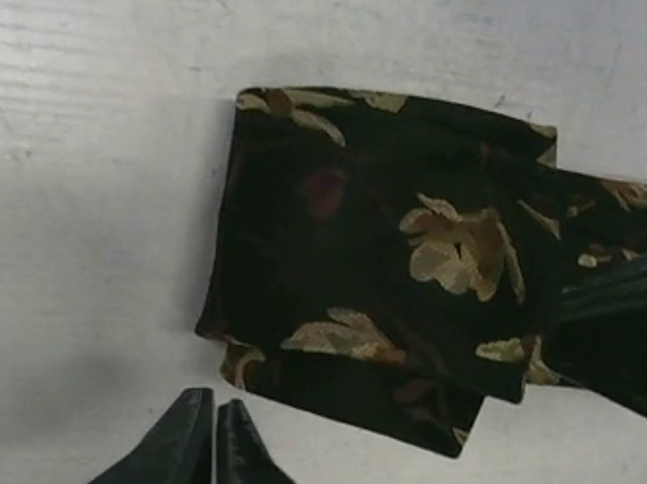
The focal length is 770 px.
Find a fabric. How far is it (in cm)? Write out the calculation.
Position in the image: (406, 236)
Edge pixels: (404, 439), (505, 115)
Size in pixels = √((505 − 404)² + (439 − 115)²) = 339 px
Real size ≈ 7.7 cm
Depth = focal length × real size ÷ size in pixels = 770 × 7.7 ÷ 339 = 17.5 cm
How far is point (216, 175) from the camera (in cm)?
20.7
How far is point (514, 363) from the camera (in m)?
0.179
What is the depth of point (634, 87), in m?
0.253
